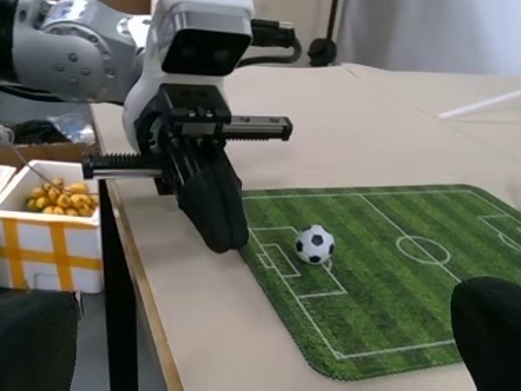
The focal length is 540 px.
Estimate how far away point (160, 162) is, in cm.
32.2
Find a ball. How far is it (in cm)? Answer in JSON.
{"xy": [315, 243], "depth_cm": 30.2}
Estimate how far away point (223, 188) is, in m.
0.30
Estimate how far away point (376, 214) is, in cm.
38.3
